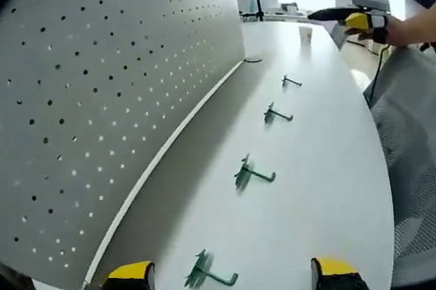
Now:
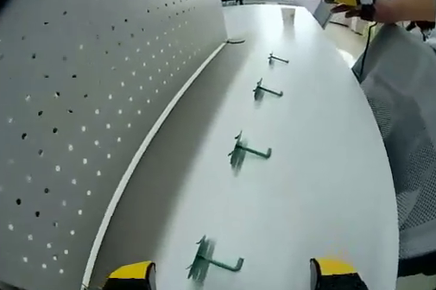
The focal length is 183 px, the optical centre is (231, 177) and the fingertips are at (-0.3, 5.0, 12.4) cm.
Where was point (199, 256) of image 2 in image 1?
[197, 268]
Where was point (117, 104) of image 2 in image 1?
[134, 117]
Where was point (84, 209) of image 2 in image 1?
[95, 212]
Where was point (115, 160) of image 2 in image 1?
[128, 171]
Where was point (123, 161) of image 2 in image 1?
[135, 172]
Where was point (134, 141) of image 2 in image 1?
[147, 154]
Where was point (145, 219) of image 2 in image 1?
[151, 229]
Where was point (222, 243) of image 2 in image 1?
[219, 257]
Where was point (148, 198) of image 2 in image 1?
[155, 210]
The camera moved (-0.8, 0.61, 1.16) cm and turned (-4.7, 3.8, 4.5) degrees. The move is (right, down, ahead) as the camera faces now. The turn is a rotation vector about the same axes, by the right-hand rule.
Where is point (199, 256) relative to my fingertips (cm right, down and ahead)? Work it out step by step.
In image 1: (197, 268)
Lens distortion: too large to triangulate
Depth by eye ≈ 16.3 cm
Right of the camera ≈ -3.1 cm
Down from the camera ≈ 7.6 cm
Offset = (right, down, depth) − fingertips = (-3.1, 7.6, 16.3) − (-0.3, 5.0, 12.4) = (-2.8, 2.6, 3.9) cm
Would the fingertips close on that exact spot? no
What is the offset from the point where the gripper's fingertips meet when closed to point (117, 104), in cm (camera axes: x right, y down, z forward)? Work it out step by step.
In image 1: (134, 117)
Lens distortion: too large to triangulate
Depth by eye ≈ 18.2 cm
Right of the camera ≈ -14.1 cm
Down from the camera ≈ -9.2 cm
Offset = (right, down, depth) − fingertips = (-14.1, -9.2, 18.2) − (-0.3, 5.0, 12.4) = (-13.8, -14.2, 5.8) cm
Would the fingertips close on that exact spot? no
